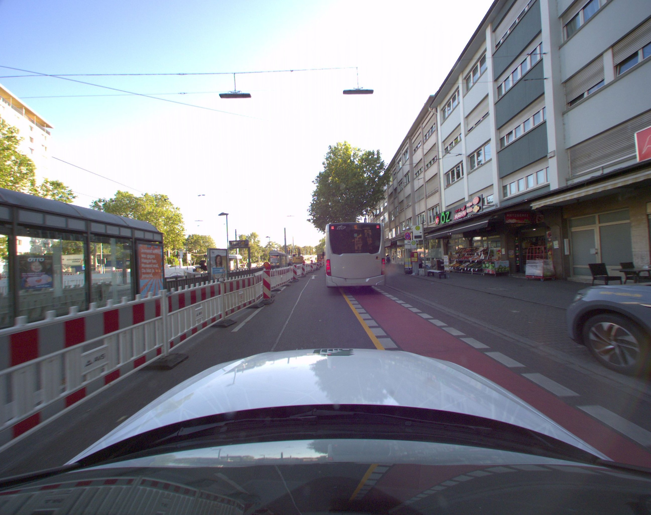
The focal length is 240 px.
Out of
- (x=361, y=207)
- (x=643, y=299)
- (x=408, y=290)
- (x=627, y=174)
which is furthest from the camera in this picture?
(x=361, y=207)

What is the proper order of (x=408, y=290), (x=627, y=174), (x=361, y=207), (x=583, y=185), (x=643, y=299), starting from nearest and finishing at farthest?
(x=643, y=299), (x=627, y=174), (x=583, y=185), (x=408, y=290), (x=361, y=207)

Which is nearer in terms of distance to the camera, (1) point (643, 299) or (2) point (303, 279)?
(1) point (643, 299)

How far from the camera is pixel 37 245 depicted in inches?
2321

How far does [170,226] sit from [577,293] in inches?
2401

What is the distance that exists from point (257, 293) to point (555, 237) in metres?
12.9

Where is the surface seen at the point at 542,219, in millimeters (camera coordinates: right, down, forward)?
(10017, -1685, 11459)

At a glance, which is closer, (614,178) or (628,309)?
(628,309)

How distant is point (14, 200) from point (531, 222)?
17.6 m

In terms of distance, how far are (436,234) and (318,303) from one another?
13101 mm

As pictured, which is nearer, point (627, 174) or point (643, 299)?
point (643, 299)

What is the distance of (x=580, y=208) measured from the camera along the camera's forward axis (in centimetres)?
981

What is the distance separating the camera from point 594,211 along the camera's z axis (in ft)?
30.5

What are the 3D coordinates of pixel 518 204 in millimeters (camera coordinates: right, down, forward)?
(7951, -2137, 10295)

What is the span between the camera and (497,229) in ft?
47.9

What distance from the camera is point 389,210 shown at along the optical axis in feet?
134

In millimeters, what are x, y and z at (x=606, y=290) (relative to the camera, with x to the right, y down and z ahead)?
(3623, 440, 3188)

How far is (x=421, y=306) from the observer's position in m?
7.58

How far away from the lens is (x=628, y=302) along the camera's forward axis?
2918mm

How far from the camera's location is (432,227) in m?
21.5

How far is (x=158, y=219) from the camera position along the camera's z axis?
4827 cm

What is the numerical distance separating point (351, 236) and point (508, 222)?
780cm

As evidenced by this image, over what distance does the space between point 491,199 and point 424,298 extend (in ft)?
41.6
